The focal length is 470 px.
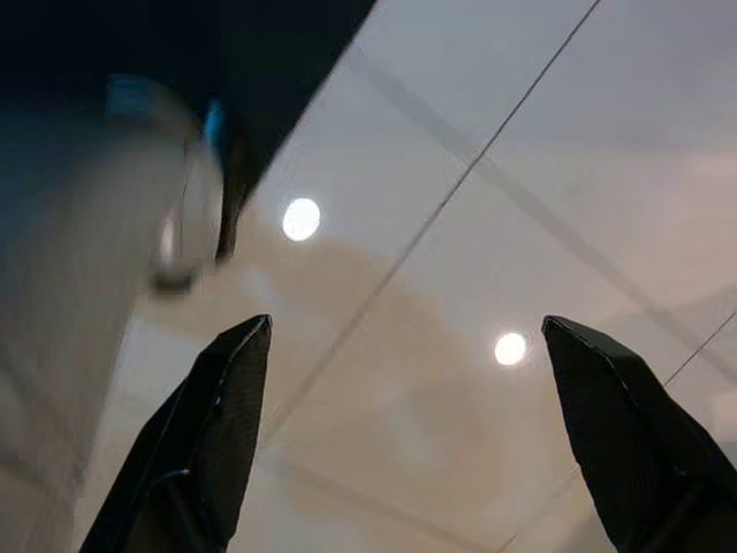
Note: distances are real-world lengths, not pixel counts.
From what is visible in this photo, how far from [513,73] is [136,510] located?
68.7 centimetres

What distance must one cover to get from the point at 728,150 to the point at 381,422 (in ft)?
2.489

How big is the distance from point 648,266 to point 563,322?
0.810 metres

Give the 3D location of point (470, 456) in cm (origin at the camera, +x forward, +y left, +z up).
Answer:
(82.2, -18.2, -32.9)

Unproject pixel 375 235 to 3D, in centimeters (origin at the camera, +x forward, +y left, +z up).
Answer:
(67.0, -1.2, 5.1)

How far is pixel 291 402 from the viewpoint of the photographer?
0.739m

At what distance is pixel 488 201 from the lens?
2.221ft

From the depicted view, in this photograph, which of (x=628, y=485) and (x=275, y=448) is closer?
(x=628, y=485)

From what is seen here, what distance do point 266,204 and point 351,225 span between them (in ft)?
0.396

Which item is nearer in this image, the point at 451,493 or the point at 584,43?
the point at 584,43

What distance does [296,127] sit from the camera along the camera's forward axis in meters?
0.611

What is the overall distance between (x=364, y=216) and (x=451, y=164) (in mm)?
143

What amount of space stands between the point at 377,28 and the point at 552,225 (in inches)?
14.99

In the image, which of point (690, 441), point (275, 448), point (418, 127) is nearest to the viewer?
point (690, 441)

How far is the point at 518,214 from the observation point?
2.271ft

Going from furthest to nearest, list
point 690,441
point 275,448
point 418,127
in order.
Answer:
point 275,448, point 418,127, point 690,441

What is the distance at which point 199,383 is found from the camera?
82mm

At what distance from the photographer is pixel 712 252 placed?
32.10 inches

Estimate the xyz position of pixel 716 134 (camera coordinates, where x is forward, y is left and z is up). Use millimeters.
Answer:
(797, -599, 235)

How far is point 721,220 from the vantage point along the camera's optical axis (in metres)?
0.812

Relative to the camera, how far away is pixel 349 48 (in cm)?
60.0

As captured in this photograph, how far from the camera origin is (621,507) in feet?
0.263

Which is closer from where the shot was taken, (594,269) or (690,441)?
(690,441)
